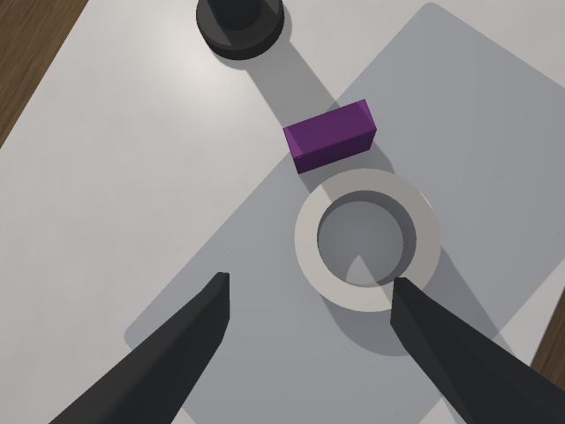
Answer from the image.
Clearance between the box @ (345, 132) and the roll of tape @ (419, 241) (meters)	0.023
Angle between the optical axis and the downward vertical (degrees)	12
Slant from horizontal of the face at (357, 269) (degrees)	0
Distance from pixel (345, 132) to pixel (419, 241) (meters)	0.103
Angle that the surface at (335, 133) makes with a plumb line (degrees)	90
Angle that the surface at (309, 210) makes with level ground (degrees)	0
